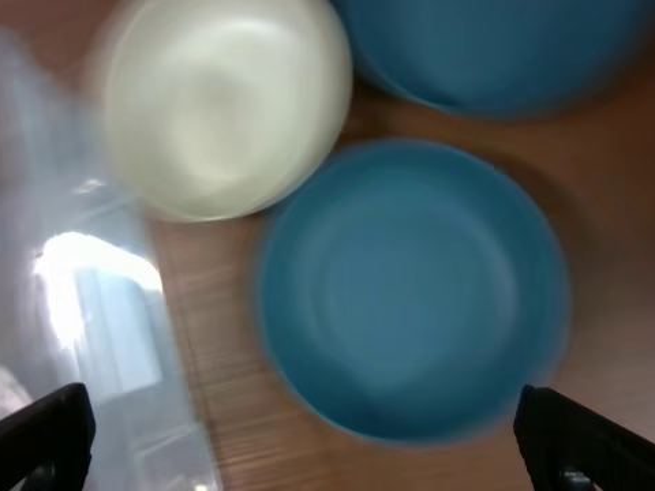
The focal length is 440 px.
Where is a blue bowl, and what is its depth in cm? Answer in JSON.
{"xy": [415, 304], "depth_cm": 33.1}
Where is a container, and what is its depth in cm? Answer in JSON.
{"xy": [23, 298], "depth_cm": 41.9}
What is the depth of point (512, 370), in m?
0.303
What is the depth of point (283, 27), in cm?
35.3
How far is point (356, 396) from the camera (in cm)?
32.8
